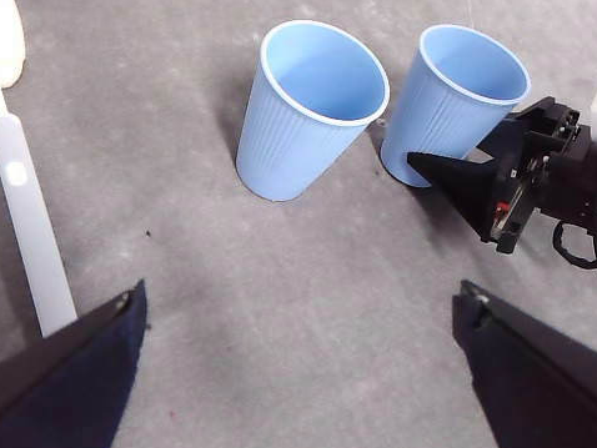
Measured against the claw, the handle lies left.
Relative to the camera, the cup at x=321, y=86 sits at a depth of 15.8 inches.
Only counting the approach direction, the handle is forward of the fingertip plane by 6.6 inches.
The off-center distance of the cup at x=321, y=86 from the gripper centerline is 0.5 inches right.
